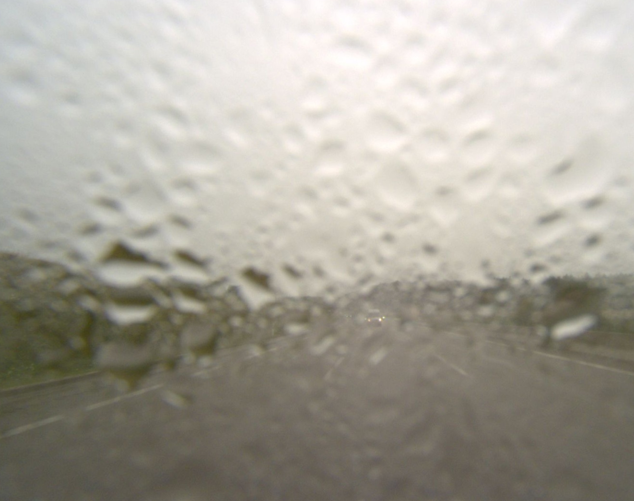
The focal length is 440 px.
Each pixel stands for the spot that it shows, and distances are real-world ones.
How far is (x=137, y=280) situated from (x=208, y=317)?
6.37 metres

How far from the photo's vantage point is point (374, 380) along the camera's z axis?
1077cm

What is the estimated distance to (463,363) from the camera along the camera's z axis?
44.7 feet

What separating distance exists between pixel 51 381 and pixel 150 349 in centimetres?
1030

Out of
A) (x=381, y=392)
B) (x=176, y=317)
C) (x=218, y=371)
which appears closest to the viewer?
(x=381, y=392)

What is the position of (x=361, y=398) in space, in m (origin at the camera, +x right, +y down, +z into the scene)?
(0.91, 2.91, 8.24)

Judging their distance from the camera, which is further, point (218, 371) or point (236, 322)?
point (236, 322)

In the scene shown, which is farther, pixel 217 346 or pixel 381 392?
pixel 217 346

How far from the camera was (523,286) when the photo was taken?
2977 mm

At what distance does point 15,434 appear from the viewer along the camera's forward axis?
23.2ft

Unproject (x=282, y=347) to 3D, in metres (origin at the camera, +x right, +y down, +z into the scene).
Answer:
(-1.70, 5.35, 23.91)

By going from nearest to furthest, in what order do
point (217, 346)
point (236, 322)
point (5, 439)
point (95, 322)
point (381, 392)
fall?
point (5, 439), point (381, 392), point (95, 322), point (217, 346), point (236, 322)

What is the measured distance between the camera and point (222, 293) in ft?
170

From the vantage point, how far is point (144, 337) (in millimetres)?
23136

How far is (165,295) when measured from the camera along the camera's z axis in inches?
1326

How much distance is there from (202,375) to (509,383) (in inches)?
351

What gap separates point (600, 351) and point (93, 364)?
18.3m

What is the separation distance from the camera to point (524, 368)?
37.6ft

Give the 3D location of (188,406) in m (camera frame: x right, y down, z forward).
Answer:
(-2.43, 3.06, 8.61)

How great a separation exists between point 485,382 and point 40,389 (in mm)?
11116

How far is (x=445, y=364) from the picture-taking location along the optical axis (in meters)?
13.2

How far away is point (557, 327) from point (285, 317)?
133 ft

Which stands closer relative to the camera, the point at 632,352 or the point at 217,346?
the point at 632,352
